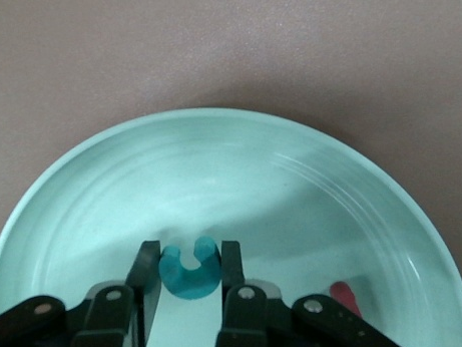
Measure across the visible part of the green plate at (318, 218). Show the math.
Real span ≈ 16.4 cm
Edge pixels: (16, 208), (441, 239)
Span in pixels = √((441 - 16)² + (239 - 208)²) = 426 px
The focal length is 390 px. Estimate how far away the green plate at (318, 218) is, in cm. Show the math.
Distance = focal length · real span / span in pixels = 390 · 16.4 / 426 = 15.0 cm
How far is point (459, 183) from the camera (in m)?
0.160
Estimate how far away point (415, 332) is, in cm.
15.6
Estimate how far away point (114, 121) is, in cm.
17.3
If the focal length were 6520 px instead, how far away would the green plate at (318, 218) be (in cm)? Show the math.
Distance = focal length · real span / span in pixels = 6520 · 16.4 / 426 = 251.0 cm
